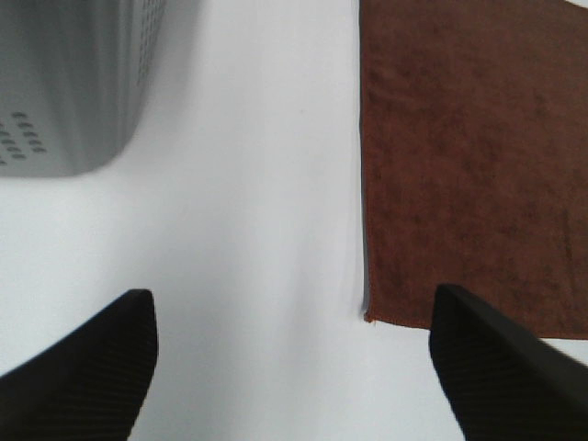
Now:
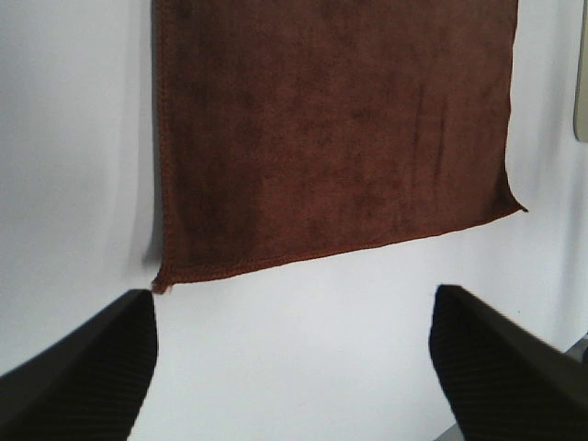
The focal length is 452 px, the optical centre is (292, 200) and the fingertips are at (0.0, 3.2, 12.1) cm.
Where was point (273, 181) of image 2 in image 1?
[440, 270]
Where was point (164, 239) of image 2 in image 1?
[370, 296]
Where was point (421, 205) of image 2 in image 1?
[585, 308]
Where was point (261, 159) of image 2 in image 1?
[429, 255]
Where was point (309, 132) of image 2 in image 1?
[464, 240]
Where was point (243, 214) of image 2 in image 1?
[420, 289]
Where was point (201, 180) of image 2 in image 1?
[391, 264]
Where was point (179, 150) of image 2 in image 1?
[377, 245]
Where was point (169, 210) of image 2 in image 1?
[372, 280]
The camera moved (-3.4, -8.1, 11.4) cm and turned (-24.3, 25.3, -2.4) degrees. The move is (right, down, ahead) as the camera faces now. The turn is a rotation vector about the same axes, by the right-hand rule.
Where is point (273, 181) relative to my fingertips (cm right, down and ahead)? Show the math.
Same point in image 1: (440, 270)
Lens distortion: small
Without the rotation = (440, 270) rotated by (24.3, -25.3, 2.4) degrees = (234, 74)
Parallax in y = 74 - 181 = -107 px
Pixels from centre = 74 - 200 = -126 px
Depth = (focal length * move down - pixels from centre * move ahead) / parallax = (452 * (-8.1) - (-126) * 11.4) / (-107) = (-3661.2 - (-1436.4)) / (-107) = -2224.8 / (-107) = 20.8 cm
Right of the camera = (x - centre x) * depth / focal length = (273 - 292) * 20.8 / 452 = -0.9 cm
Down from the camera = (y - centre y) * depth / focal length = (181 - 200) * 20.8 / 452 = -0.9 cm
Offset = (right, down, depth) - fingertips = (-0.9, -0.9, 20.8) - (0.0, 3.2, 12.1) = (-0.9, -4.1, 8.7) cm
Would closing now pinch that exact spot? no
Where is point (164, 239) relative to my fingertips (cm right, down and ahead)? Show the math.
Same point in image 1: (370, 296)
Lens distortion: small
Without the rotation = (370, 296) rotated by (24.3, -25.3, 2.4) degrees = (163, 97)
Parallax in y = 97 - 239 = -142 px
Pixels from centre = 97 - 200 = -103 px
Depth = (focal length * move down - pixels from centre * move ahead) / parallax = (452 * (-8.1) - (-103) * 11.4) / (-142) = (-3661.2 - (-1174.2)) / (-142) = -2487 / (-142) = 17.5 cm
Right of the camera = (x - centre x) * depth / focal length = (164 - 292) * 17.5 / 452 = -5.0 cm
Down from the camera = (y - centre y) * depth / focal length = (239 - 200) * 17.5 / 452 = 1.5 cm
Offset = (right, down, depth) - fingertips = (-5.0, 1.5, 17.5) - (0.0, 3.2, 12.1) = (-5.0, -1.7, 5.4) cm
Would closing now pinch that exact spot? no
